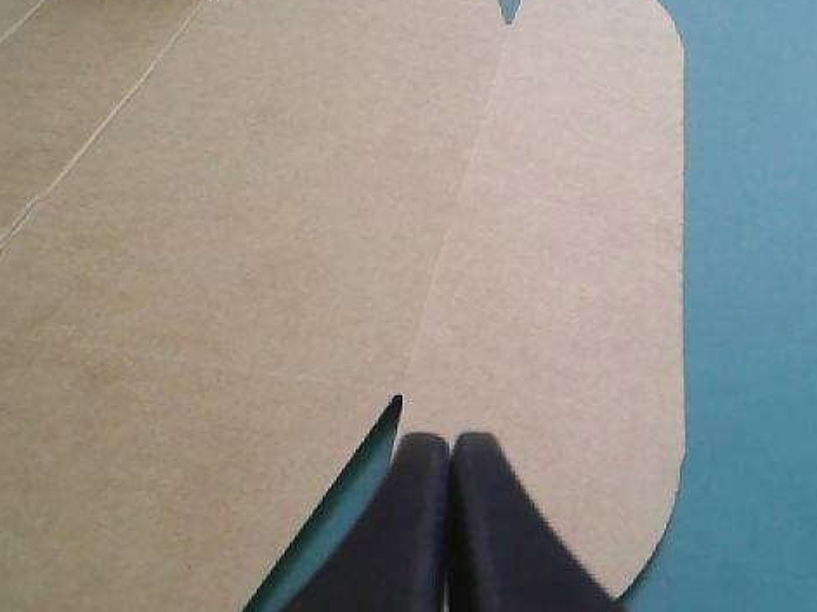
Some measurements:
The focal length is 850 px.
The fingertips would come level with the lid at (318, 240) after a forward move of 25 cm.
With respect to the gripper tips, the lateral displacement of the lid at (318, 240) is 5 cm to the left.
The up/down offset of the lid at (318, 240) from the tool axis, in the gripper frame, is 5 cm down.
